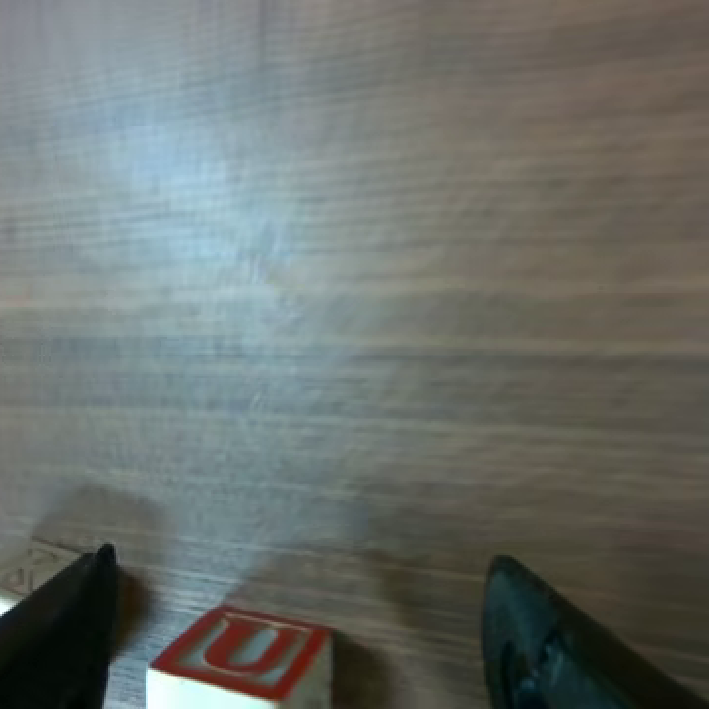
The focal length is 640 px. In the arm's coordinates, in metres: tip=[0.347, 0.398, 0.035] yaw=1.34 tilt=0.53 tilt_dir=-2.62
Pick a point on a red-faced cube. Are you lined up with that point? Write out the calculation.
Red-faced cube: pixel (247, 660)
Where the gripper would land: (378, 507)
Gap right in the image ~ -0.022 m
Gap up in the image ~ -0.030 m
Image right, in the arm's axes = (cos(yaw), sin(yaw)) = (cos(1.34), sin(1.34)) = (0.229, 0.973)
Image up, in the arm's axes = (-sin(yaw), cos(yaw)) = (-0.973, 0.229)
Move = gap right * image right + gap up * image up = -0.022 * (0.229, 0.973) + (-0.030) * (-0.973, 0.229) = (0.024, -0.028) m
Goal = tip + move = (0.347, 0.398) + (0.024, -0.028) = (0.371, 0.370) m
Length of the move = sqrt(0.024**2 + (-0.028)**2) = 0.037 m
Lined up (within 0.02 m)? 0.037 >= 0.02, so no
